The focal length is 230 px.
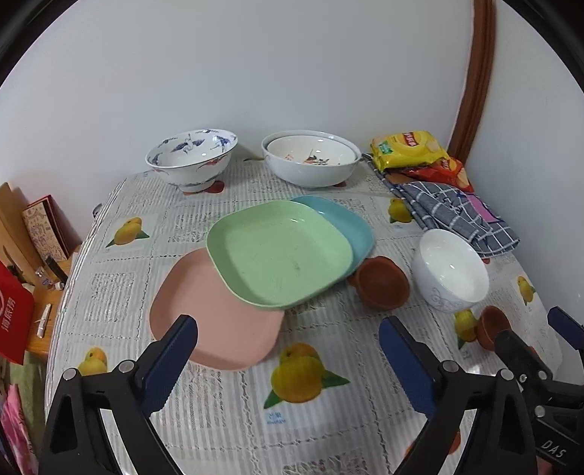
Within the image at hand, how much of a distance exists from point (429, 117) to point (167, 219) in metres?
0.716

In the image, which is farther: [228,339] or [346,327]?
[346,327]

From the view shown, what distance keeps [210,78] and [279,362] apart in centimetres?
51.9

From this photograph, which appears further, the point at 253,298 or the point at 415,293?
the point at 415,293

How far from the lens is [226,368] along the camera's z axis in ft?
0.601

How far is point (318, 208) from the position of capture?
0.360 metres

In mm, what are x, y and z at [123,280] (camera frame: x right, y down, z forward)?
(-232, 55, 254)

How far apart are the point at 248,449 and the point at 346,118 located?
2.072 ft

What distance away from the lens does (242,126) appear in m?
0.474

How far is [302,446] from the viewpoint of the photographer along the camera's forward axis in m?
0.145

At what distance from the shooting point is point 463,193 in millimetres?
403

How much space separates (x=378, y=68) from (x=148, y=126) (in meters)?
0.554

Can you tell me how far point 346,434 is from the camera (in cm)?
15.3

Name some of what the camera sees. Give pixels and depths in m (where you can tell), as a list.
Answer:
- blue plate (348, 225): 0.341 m
- small brown bowl (382, 283): 0.269 m
- green plate (280, 255): 0.265 m
- large white bowl (311, 160)
- checked cloth (454, 213): 0.317 m
- pink plate (217, 323): 0.228 m

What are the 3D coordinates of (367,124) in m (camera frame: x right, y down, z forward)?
(0.195, -0.295, 0.527)

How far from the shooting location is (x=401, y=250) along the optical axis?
0.333m

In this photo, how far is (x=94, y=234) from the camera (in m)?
0.312

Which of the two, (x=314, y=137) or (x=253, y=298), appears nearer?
(x=253, y=298)
